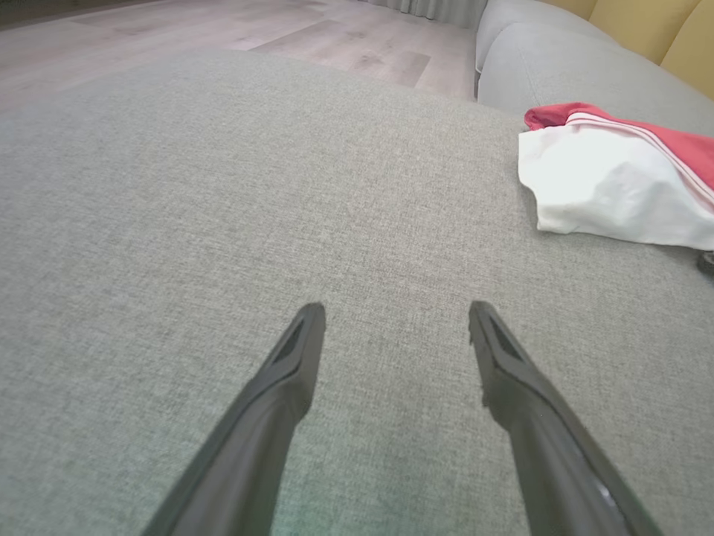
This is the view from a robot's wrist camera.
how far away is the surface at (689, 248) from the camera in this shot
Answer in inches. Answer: 7.8 inches
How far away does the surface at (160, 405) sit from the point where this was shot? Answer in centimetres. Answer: 12.2 centimetres
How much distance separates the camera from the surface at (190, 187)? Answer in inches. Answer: 7.8 inches
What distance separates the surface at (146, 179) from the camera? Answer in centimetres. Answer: 20.0 centimetres
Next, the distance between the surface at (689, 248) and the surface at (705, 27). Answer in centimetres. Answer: 142.2 centimetres
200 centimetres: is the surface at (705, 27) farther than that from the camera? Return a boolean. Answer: false
